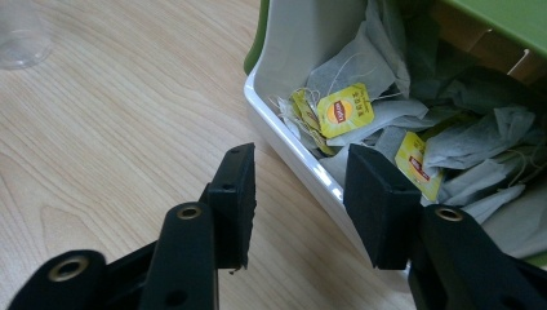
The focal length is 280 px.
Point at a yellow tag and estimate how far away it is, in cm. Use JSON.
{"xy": [345, 107], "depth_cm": 16.1}
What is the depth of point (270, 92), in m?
0.164
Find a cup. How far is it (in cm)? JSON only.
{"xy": [25, 41], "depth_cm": 22.3}
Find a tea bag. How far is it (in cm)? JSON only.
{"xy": [358, 66], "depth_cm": 16.4}
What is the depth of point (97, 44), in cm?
25.7
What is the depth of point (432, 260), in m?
0.060
